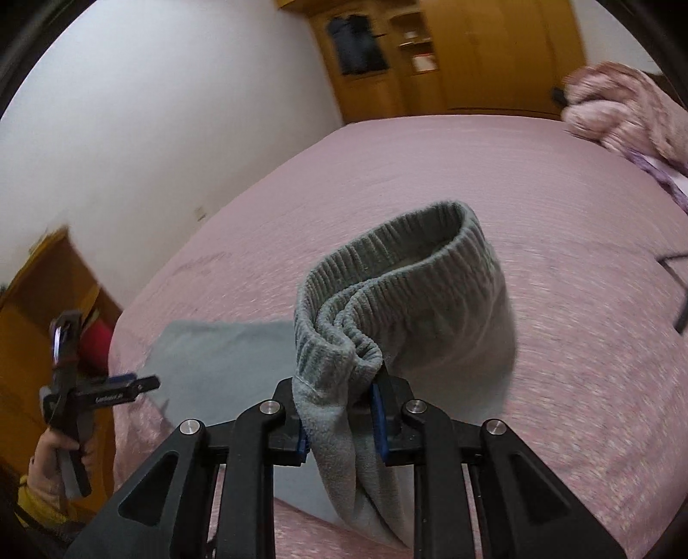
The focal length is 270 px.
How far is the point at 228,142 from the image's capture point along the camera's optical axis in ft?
5.646

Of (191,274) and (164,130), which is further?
(164,130)

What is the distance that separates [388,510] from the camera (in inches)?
3.65

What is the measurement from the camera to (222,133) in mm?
1657

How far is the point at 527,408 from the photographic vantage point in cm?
17.0

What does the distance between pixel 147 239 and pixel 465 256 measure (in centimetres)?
179.1

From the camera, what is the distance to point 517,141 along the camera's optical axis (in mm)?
649

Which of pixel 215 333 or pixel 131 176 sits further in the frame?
pixel 131 176

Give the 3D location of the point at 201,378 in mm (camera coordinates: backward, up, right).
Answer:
(-304, -118, -186)

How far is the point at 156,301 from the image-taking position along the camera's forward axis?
0.499 meters

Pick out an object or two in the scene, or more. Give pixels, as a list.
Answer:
- ribbed waistband (387, 267)

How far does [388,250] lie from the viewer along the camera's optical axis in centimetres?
13.5

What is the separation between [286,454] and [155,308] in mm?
569

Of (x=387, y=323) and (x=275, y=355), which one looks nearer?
(x=387, y=323)

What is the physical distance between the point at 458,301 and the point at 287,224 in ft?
1.592

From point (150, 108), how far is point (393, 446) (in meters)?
2.072

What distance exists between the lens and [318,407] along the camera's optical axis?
0.272 ft

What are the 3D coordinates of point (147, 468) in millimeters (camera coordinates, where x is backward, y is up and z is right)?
(-43, -47, -51)
